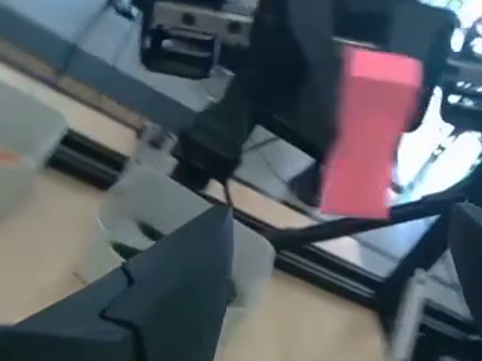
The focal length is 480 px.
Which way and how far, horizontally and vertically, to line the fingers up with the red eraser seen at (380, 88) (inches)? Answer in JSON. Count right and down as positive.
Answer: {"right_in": 0.5, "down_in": -0.9}
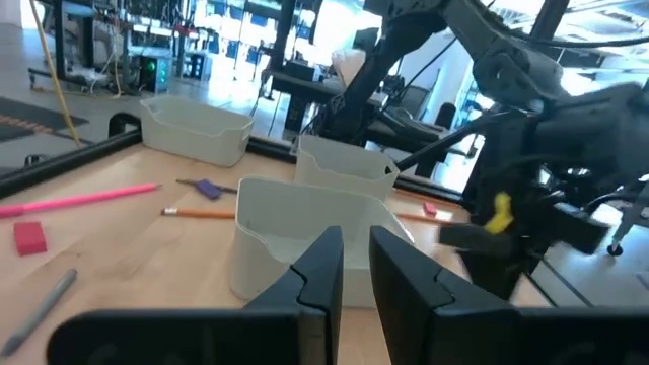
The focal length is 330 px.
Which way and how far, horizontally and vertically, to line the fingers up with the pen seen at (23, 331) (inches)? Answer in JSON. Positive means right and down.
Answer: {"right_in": -9.2, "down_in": 5.0}
